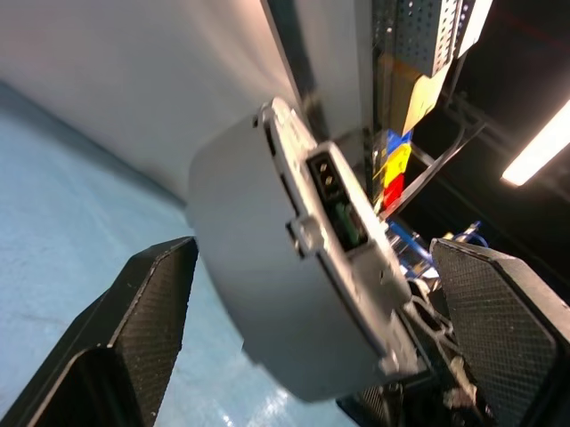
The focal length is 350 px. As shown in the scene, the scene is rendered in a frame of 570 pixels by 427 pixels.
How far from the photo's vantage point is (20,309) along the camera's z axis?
0.682ft

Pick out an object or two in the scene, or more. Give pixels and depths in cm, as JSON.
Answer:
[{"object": "drum", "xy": [277, 294], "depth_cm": 8.2}]

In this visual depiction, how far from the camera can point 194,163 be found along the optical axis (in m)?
0.10

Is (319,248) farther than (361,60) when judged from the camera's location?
No

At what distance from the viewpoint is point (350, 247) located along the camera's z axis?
0.09m

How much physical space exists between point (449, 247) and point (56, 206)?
0.36 metres

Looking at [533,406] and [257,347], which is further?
[257,347]

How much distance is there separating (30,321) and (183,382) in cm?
12.6

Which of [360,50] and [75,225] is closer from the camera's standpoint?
[75,225]

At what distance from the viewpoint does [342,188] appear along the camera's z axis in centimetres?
9.9

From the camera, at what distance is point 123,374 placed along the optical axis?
61 millimetres

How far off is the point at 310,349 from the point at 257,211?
3.5cm

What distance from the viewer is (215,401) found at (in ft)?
0.97

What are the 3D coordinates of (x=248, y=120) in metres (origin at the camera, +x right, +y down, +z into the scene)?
(-0.009, -0.027, 0.097)

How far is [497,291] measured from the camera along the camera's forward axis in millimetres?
74

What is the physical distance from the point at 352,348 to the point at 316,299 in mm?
15

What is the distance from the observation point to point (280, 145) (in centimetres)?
8.7

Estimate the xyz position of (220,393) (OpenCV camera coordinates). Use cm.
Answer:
(-5.6, 15.7, 31.2)
